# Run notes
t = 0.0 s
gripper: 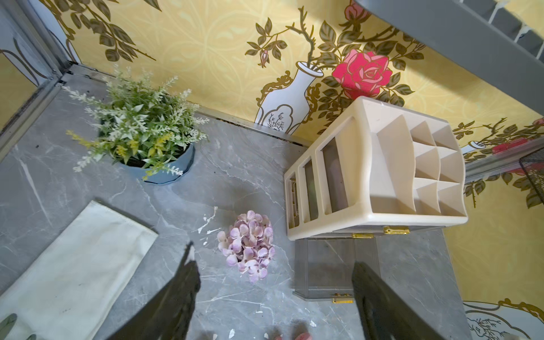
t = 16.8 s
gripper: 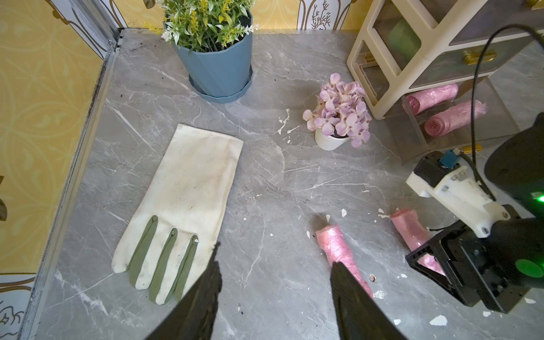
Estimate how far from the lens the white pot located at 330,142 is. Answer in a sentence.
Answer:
The depth of the white pot located at 330,142 is 32.8 cm.
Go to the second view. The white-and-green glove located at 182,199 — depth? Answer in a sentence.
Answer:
From where the picture was taken, the white-and-green glove located at 182,199 is about 31.0 cm away.
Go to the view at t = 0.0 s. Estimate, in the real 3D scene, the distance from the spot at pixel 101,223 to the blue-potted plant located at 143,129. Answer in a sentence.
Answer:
From the spot at pixel 101,223 to the blue-potted plant located at 143,129 it is 21.7 cm.
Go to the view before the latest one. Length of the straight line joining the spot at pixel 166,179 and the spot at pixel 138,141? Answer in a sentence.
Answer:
The distance separating the spot at pixel 166,179 and the spot at pixel 138,141 is roughly 13.0 cm.
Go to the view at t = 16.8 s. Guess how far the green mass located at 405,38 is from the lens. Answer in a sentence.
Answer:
The green mass located at 405,38 sits 30.2 cm from the camera.
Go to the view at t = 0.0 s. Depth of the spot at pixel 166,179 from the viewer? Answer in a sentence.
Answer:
Looking through the camera, the spot at pixel 166,179 is about 36.6 cm away.
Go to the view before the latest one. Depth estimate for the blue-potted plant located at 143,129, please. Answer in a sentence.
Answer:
Relative to the camera, the blue-potted plant located at 143,129 sits at a depth of 24.3 cm.
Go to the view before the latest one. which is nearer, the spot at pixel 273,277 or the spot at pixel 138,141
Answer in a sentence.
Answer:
Weighing the spot at pixel 273,277 against the spot at pixel 138,141 for camera distance, the nearer is the spot at pixel 138,141.
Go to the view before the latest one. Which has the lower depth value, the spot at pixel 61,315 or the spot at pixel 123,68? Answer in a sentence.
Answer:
Between the spot at pixel 61,315 and the spot at pixel 123,68, the one closer to the camera is the spot at pixel 61,315.
